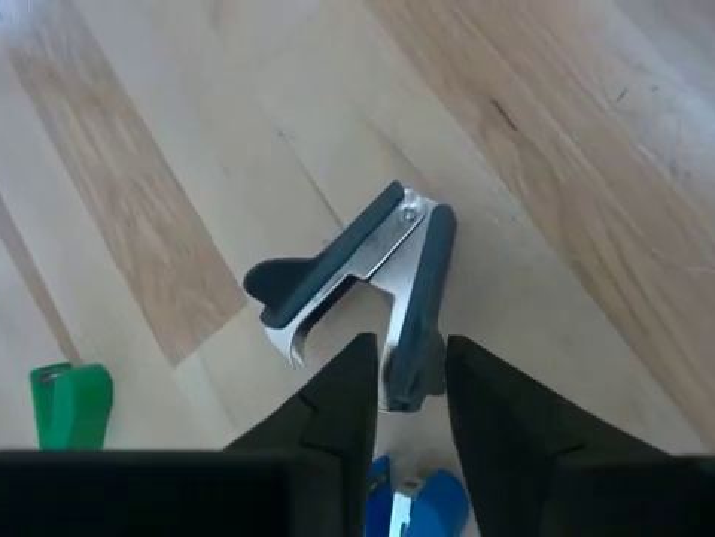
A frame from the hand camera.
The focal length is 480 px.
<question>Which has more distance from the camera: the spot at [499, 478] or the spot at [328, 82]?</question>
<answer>The spot at [328, 82].</answer>
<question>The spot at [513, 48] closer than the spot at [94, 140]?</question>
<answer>Yes.</answer>
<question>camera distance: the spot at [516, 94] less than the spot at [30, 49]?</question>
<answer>Yes.</answer>
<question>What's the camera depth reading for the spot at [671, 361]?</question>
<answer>Around 10.7 centimeters.</answer>
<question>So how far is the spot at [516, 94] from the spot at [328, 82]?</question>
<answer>Around 5.5 centimeters.</answer>
